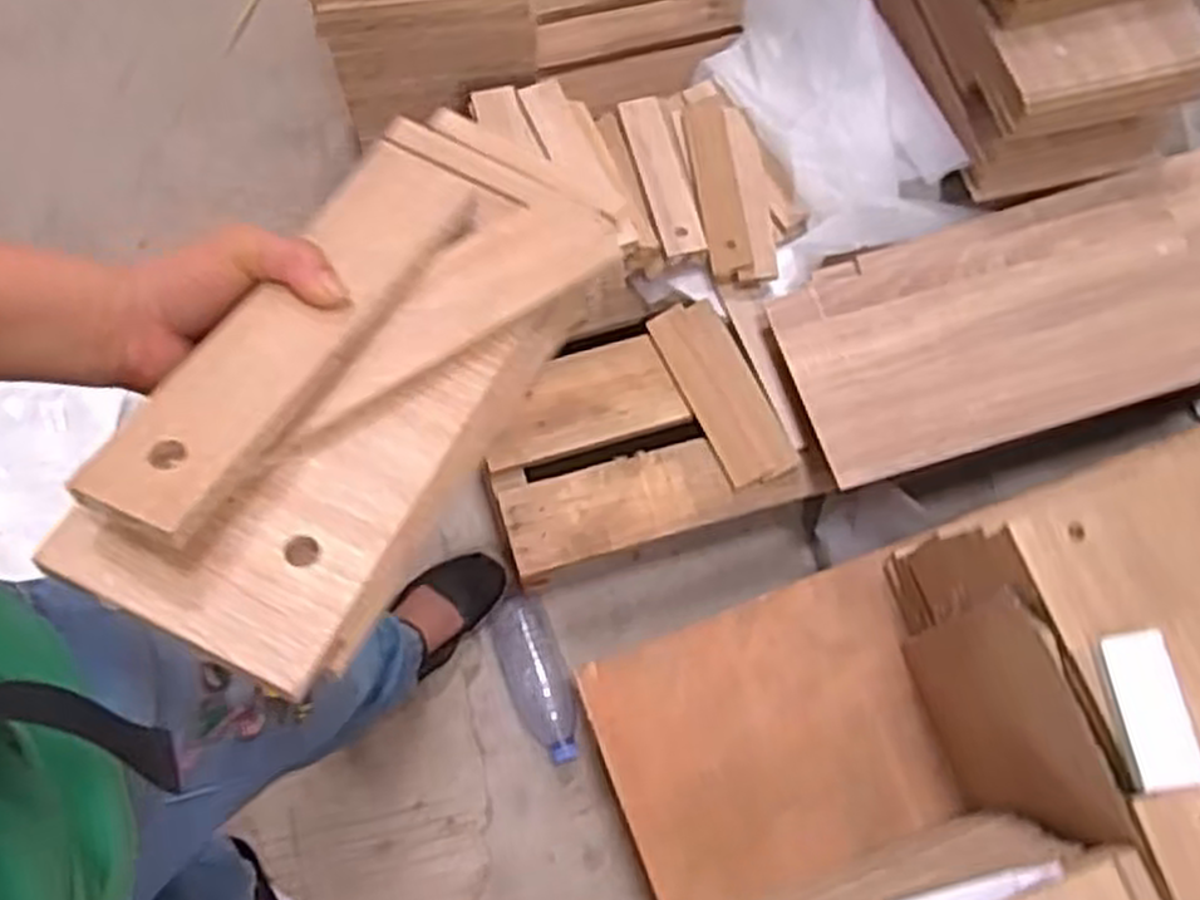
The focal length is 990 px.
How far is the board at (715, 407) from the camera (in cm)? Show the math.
Endpoints: (673, 306), (771, 479)
Actual span ≈ 23.9 cm
Span in pixels = √((771 - 673)² + (479 - 306)²) = 199 px
Depth = focal length · actual span / span in pixels = 990 · 23.9 / 199 = 118.9 cm
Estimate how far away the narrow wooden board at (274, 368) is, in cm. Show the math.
Endpoints: (442, 166), (121, 519)
Actual span ≈ 21.9 cm
Span in pixels = √((442 - 121)² + (519 - 166)²) = 477 px
Depth = focal length · actual span / span in pixels = 990 · 21.9 / 477 = 45.5 cm
